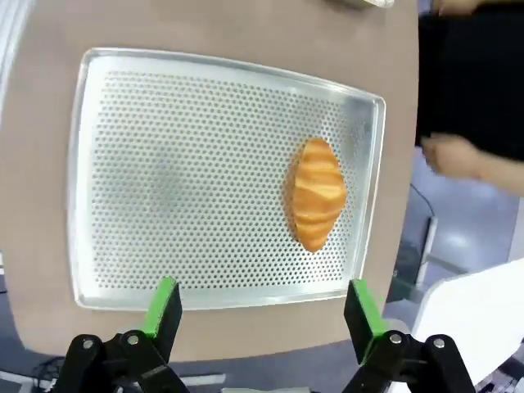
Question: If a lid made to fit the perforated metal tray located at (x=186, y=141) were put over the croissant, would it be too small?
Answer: No

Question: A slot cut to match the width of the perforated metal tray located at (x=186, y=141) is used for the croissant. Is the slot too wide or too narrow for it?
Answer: Too wide

